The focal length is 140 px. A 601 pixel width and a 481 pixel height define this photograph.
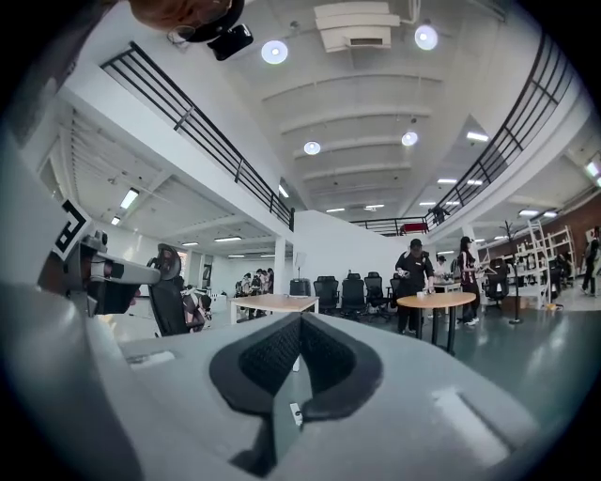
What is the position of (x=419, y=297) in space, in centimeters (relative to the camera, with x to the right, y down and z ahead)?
(159.7, 77.6, 155.4)

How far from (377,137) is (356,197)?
13.198ft

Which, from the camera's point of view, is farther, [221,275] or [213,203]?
[221,275]

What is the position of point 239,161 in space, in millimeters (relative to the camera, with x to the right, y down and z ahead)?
(-1405, -1783, 2787)

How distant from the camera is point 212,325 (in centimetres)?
306.5

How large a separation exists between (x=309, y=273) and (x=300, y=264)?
983mm

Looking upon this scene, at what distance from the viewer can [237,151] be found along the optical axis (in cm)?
257.7

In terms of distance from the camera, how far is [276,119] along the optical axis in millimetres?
3950

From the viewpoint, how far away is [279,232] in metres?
4.14

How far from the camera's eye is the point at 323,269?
454.5 cm

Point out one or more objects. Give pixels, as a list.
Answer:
- desk (271, 302)

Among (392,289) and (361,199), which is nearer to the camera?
(392,289)

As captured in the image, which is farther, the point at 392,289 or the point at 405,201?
the point at 405,201

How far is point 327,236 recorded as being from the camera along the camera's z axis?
4.83 metres

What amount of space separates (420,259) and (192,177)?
367.2 cm

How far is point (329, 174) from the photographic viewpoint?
21.782ft

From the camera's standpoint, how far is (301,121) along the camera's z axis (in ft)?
13.38

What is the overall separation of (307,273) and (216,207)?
3.34 m
